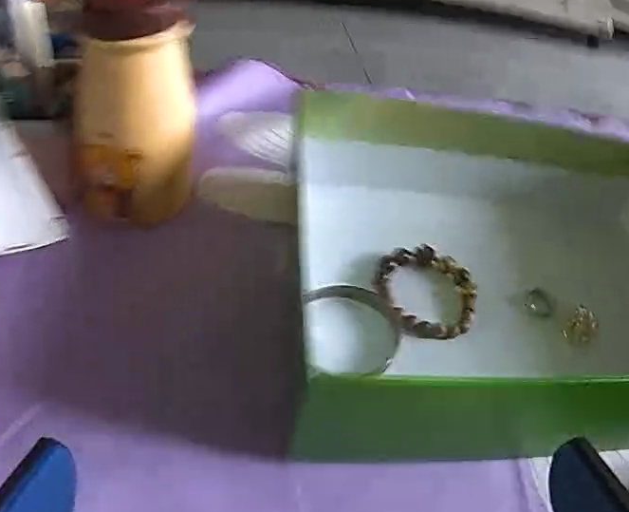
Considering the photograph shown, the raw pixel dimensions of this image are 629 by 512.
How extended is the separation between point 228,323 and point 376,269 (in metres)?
0.094

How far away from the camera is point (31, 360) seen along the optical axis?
0.875 ft

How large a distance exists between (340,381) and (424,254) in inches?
6.35

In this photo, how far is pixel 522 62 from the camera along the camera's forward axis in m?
1.746

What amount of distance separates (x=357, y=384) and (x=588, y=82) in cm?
191.0

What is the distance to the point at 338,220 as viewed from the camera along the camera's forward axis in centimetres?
37.0

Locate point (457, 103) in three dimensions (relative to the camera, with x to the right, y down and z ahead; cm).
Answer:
(13.3, -14.2, 51.7)

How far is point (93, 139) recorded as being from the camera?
30.6 centimetres

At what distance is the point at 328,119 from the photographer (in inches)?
14.14

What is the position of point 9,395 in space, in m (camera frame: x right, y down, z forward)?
(-0.148, 0.067, 0.250)

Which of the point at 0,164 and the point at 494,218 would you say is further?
the point at 494,218

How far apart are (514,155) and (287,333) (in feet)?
0.668

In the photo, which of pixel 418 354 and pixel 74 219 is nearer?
pixel 418 354

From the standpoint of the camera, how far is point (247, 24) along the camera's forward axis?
1614mm

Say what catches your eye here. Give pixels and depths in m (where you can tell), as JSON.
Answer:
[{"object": "small ring", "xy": [539, 303]}, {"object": "brown bead bracelet", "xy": [427, 292]}, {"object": "green box", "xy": [539, 410], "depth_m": 0.233}, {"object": "silver bangle", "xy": [354, 330]}, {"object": "brown lid", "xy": [138, 8], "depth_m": 0.265}]

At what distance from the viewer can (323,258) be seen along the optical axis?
0.345m

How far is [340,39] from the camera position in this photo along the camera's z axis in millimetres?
1619

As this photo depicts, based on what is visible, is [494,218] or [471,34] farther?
[471,34]
